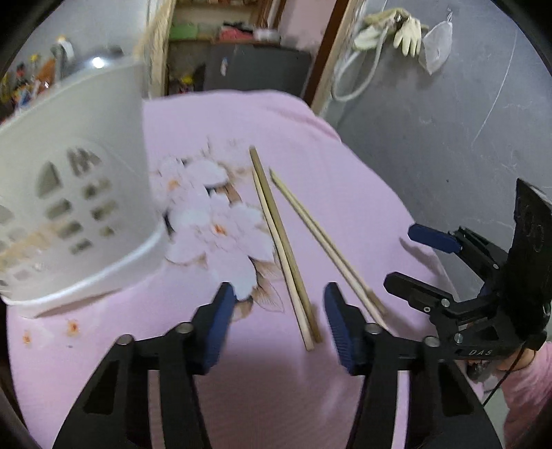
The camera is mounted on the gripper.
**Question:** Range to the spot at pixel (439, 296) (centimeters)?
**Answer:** About 10.7 cm.

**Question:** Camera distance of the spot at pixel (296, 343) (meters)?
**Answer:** About 0.126 m.

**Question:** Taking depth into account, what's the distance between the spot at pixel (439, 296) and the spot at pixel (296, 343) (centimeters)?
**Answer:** About 10.2 cm.

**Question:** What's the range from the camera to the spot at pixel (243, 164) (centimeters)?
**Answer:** About 23.5 cm.

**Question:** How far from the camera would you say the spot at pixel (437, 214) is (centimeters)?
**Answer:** About 60.9 cm.

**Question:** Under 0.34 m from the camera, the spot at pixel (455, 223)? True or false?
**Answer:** False.

